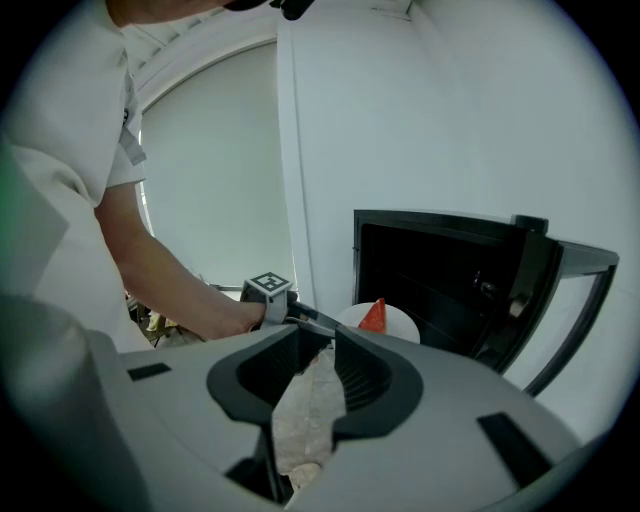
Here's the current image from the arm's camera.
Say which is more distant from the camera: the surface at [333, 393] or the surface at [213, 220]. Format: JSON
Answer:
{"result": "surface at [213, 220]"}
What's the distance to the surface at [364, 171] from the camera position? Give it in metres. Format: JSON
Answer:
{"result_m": 0.691}
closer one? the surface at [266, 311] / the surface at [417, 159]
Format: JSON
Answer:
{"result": "surface at [266, 311]"}
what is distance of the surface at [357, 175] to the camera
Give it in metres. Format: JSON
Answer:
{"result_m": 0.701}
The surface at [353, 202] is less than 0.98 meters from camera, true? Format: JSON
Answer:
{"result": true}
